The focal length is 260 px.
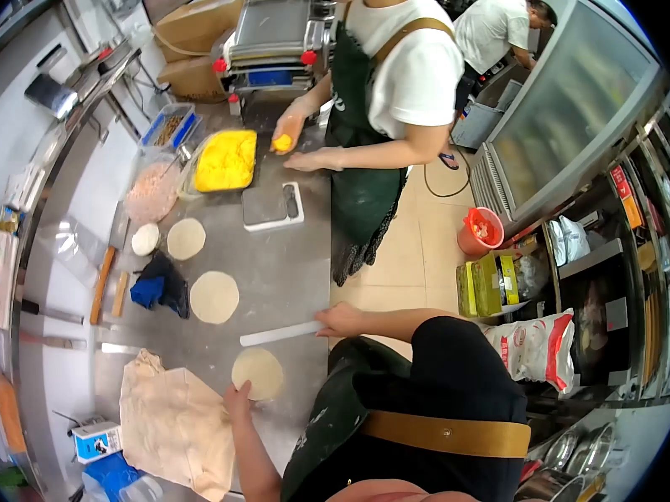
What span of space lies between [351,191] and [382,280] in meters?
0.880

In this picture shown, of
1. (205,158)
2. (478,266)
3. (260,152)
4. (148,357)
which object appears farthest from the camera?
(478,266)

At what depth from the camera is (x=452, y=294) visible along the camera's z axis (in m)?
1.469

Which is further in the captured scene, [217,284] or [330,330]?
[217,284]

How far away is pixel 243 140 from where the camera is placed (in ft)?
2.551

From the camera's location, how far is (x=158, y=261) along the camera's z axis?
2.100 ft

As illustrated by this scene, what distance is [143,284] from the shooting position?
0.611 metres

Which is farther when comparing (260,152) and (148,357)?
(260,152)

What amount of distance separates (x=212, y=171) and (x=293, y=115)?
31.4 cm

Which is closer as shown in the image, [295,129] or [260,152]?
[295,129]

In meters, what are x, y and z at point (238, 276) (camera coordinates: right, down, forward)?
(-0.260, 0.069, 0.661)

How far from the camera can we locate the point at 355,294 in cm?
146.3

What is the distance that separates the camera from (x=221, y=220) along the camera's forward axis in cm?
70.9

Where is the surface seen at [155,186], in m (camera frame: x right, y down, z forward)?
(-0.592, -0.220, 0.686)

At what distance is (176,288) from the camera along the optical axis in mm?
629

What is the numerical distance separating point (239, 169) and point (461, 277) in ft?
4.476

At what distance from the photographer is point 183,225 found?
686 millimetres

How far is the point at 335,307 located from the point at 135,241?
24.82 inches

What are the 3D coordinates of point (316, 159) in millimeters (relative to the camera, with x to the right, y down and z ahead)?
(-45, -227, 609)

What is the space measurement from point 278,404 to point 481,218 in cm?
157.0

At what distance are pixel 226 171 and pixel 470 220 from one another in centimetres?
132.8

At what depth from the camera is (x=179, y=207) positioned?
71.4cm

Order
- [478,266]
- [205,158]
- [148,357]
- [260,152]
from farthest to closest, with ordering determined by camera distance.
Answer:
[478,266]
[260,152]
[205,158]
[148,357]
